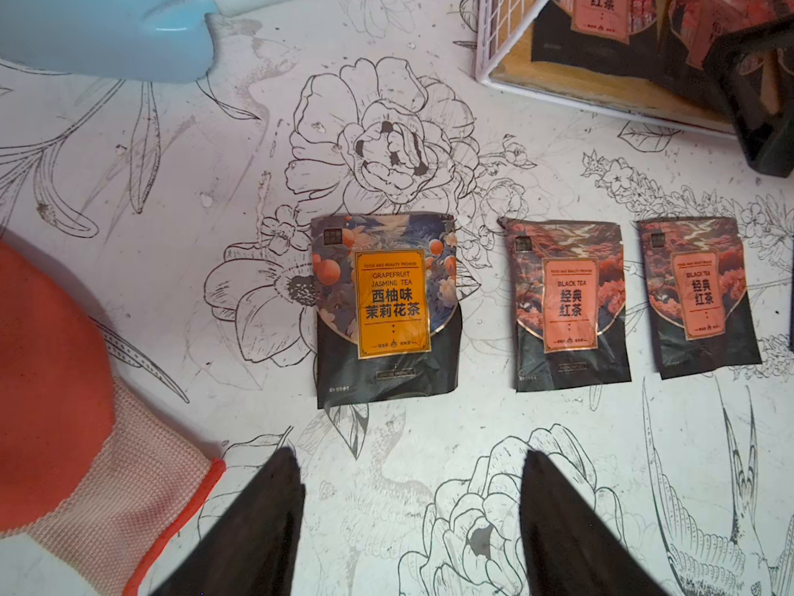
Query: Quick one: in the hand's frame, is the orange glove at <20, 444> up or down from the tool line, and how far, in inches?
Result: Down by 2.1 in.
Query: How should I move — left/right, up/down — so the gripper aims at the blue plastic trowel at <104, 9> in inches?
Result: Left by 5.7 in / up by 4.0 in.
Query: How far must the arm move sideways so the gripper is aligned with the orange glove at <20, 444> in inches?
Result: Left by 6.4 in.
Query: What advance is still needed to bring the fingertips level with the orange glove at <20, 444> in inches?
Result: Around 1.9 in.
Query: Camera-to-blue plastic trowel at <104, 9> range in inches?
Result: Around 7.3 in.
